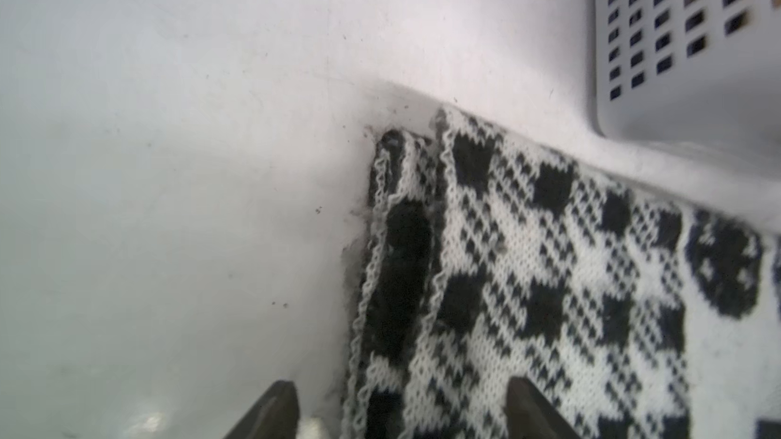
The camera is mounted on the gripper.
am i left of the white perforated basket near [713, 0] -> Yes.
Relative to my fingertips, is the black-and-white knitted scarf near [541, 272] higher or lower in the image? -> In the image, the black-and-white knitted scarf near [541, 272] appears higher than the fingertips.
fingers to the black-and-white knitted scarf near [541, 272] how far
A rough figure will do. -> Around 7 centimetres to the black-and-white knitted scarf near [541, 272].
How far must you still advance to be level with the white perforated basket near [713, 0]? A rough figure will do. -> That'd be 8 centimetres.
